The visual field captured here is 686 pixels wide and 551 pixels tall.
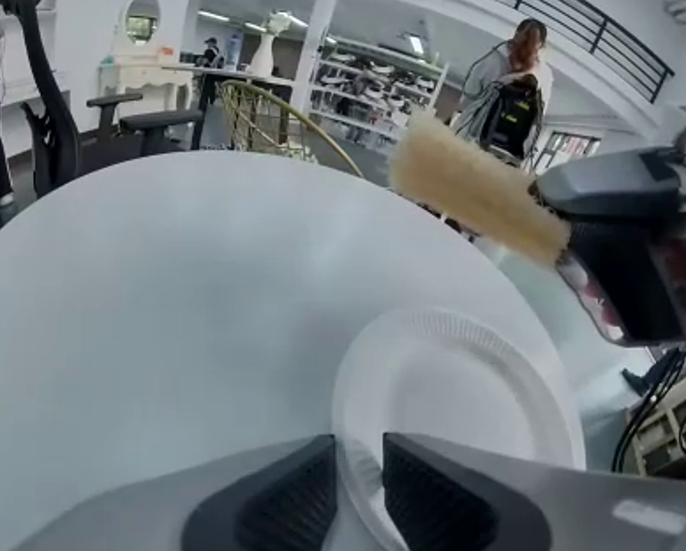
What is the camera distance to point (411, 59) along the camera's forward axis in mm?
3121

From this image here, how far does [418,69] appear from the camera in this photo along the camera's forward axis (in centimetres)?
318.4

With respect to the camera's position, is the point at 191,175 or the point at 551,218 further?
the point at 191,175

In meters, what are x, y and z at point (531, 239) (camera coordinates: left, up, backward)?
(-0.084, 0.018, -0.105)

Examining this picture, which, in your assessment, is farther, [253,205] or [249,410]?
[253,205]

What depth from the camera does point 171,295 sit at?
0.149m

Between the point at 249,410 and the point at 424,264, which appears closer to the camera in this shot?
the point at 249,410

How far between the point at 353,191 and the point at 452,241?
0.458 ft

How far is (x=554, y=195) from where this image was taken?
0.099 meters

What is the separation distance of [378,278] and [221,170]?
0.213 m

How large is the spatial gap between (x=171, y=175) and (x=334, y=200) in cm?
17.7

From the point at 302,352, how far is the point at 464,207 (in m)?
0.117

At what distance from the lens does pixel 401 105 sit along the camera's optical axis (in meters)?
3.502

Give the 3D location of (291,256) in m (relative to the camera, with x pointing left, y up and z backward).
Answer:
(0.041, 0.015, -0.212)

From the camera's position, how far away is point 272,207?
25.6 centimetres

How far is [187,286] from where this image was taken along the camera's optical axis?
0.158 m

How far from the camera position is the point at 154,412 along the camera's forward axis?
0.330 feet

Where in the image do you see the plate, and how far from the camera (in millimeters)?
[461,391], 150 millimeters
